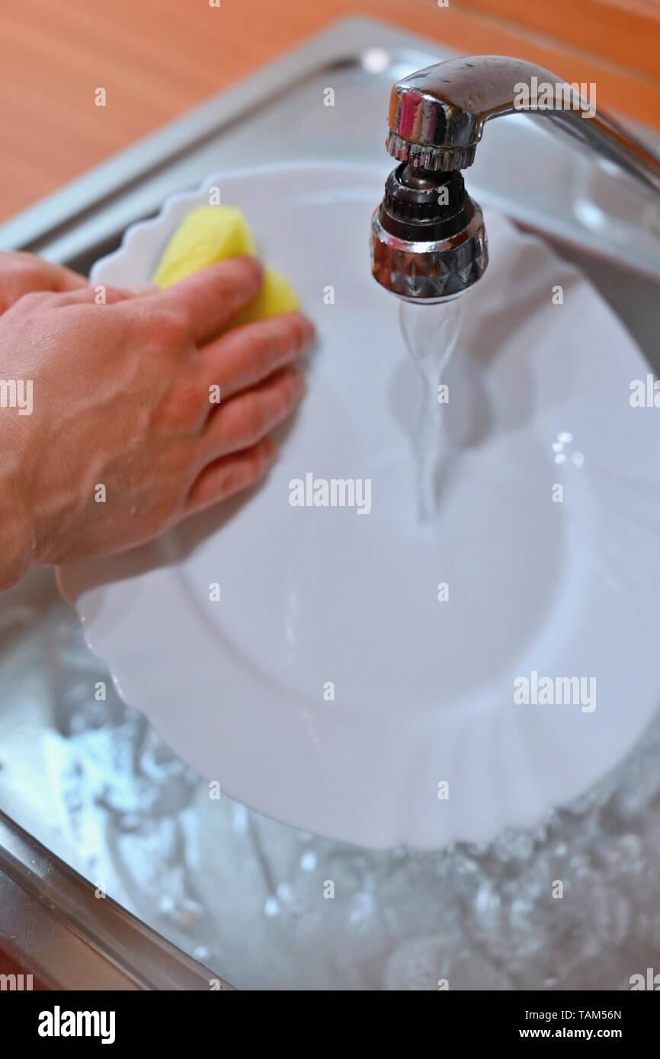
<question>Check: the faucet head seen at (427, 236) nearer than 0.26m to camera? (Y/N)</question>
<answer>N</answer>
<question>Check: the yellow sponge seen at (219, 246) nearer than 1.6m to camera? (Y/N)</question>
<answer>Y</answer>
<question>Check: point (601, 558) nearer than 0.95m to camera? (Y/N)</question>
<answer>Y</answer>
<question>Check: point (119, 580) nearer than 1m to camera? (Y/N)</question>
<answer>Y</answer>
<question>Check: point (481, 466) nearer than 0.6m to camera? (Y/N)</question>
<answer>N</answer>
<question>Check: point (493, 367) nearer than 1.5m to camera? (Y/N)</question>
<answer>Y</answer>
